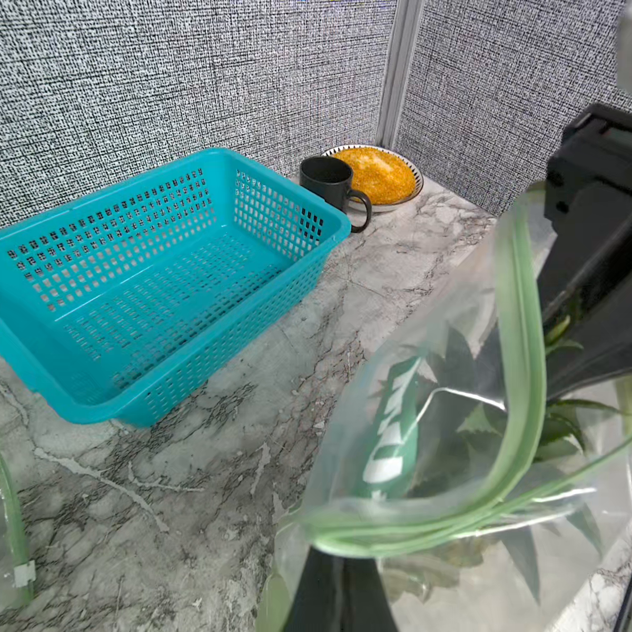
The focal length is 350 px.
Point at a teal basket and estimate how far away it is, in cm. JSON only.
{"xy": [145, 284], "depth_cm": 47.6}
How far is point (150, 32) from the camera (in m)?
0.468
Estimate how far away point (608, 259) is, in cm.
11.5
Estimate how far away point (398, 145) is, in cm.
84.8
